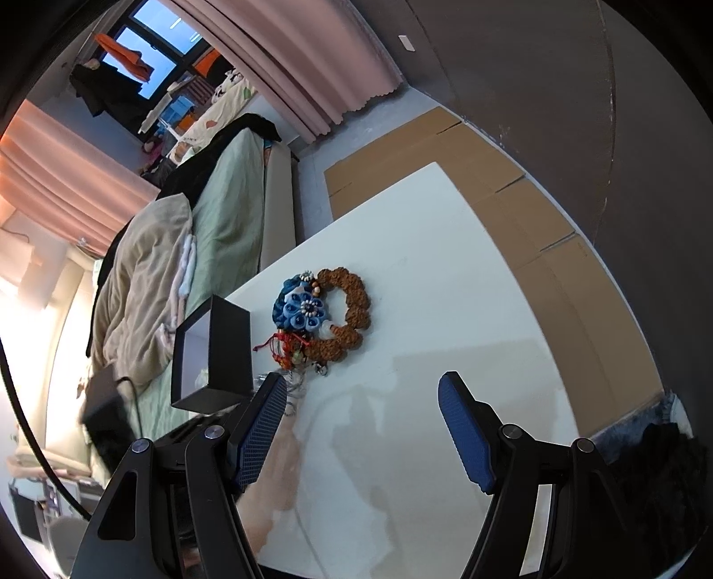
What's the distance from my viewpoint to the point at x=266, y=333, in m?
0.287 m

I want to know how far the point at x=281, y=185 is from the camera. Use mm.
1009 mm

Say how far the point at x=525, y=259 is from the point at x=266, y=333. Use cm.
58.4 cm

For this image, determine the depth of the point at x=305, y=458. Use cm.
20.1 cm

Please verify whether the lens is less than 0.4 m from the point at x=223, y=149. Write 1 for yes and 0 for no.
0

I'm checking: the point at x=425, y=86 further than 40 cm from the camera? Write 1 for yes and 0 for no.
1

